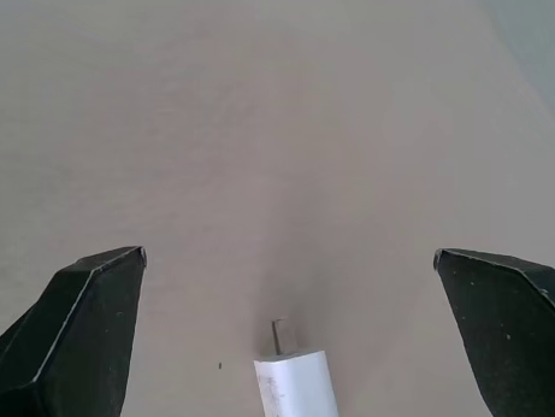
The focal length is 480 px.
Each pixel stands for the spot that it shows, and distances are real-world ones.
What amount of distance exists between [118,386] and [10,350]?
0.03 m

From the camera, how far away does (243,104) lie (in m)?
0.26

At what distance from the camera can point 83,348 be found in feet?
0.22

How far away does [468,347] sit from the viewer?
0.305 feet

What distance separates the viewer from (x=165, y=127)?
23.8 cm

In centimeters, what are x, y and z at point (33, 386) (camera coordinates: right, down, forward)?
(-3.0, 2.2, 5.7)

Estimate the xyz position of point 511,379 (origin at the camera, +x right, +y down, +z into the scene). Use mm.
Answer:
(38, 28, 79)

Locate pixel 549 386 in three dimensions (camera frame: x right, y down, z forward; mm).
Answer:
(40, 26, 70)

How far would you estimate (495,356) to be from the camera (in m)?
0.08

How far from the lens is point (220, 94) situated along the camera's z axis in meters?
0.26

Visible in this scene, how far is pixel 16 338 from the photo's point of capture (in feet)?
0.20

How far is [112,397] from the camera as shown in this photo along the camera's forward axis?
0.08 m

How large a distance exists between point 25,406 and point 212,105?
0.687 feet

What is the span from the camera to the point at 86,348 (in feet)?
0.22
